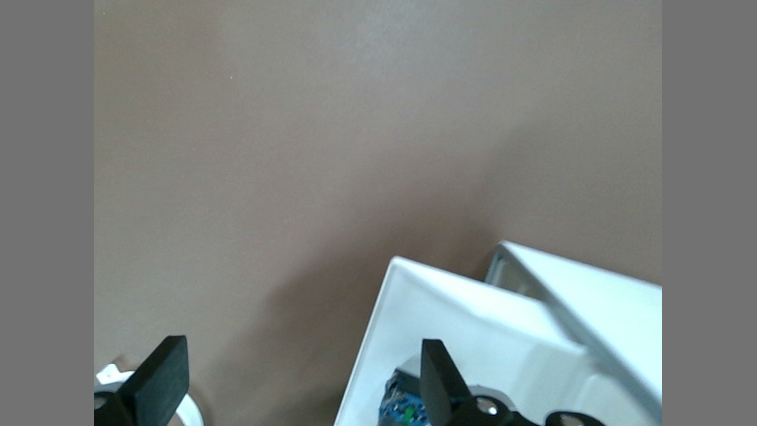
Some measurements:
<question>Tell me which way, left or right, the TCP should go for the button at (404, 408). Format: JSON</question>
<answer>{"answer": "right"}</answer>
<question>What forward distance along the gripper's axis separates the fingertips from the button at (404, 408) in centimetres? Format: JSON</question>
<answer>{"answer_cm": 11.2}</answer>
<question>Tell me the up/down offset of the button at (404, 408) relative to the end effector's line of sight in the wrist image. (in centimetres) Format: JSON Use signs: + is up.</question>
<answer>{"up_cm": -10.3}</answer>
